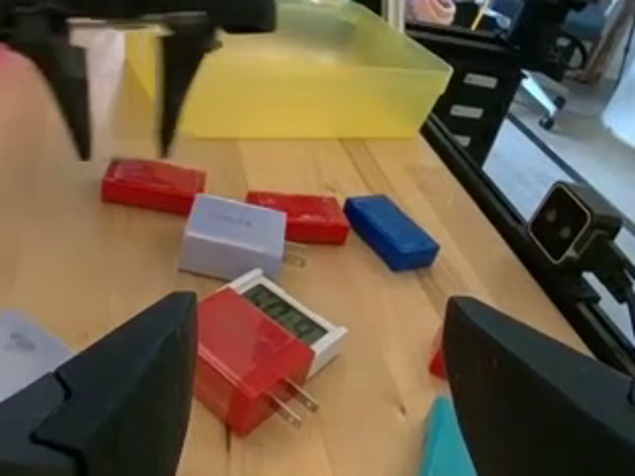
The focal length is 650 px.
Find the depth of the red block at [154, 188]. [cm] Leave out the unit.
39.7
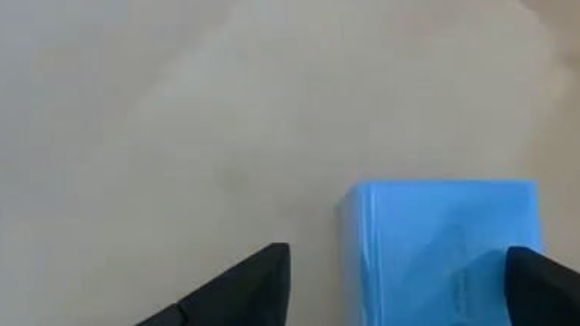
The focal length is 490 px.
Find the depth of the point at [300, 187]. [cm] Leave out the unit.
12.1
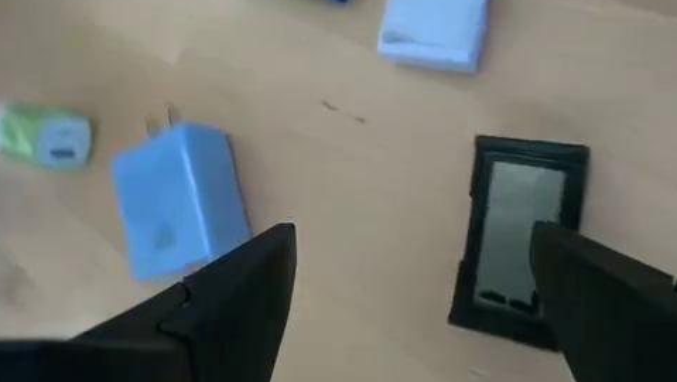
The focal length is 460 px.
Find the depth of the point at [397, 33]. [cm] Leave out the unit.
15.8
